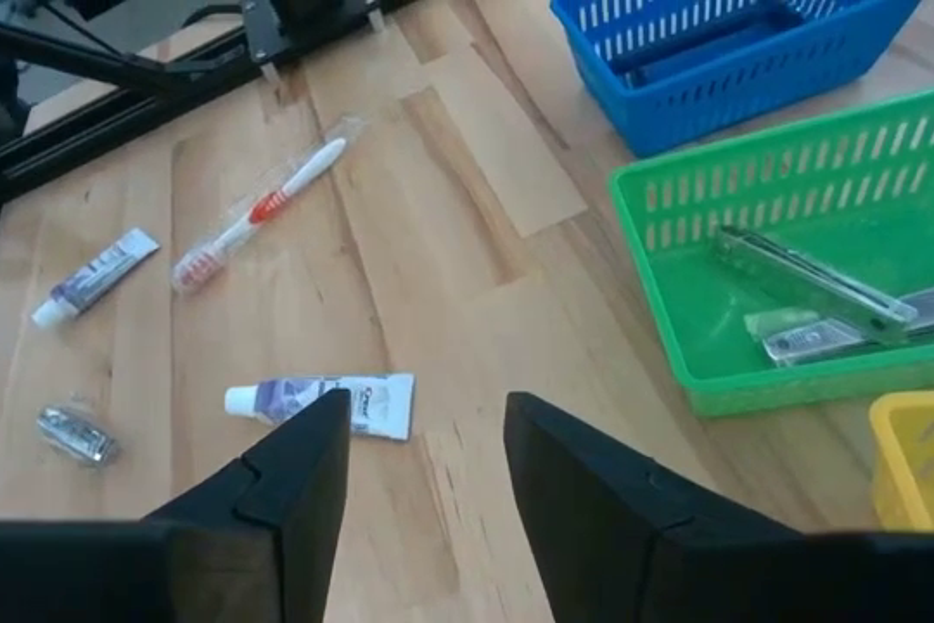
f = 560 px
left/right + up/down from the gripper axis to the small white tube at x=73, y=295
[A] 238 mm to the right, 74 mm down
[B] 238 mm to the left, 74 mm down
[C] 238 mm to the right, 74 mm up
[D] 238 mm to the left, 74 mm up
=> B
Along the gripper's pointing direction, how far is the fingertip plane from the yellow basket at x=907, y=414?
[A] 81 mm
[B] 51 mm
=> B
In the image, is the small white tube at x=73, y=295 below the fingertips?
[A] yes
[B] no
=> B
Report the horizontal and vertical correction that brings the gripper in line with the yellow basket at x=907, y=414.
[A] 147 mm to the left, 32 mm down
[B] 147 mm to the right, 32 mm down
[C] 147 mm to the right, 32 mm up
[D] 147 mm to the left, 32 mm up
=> B
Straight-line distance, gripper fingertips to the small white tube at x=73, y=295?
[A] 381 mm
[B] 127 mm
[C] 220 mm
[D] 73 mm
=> A
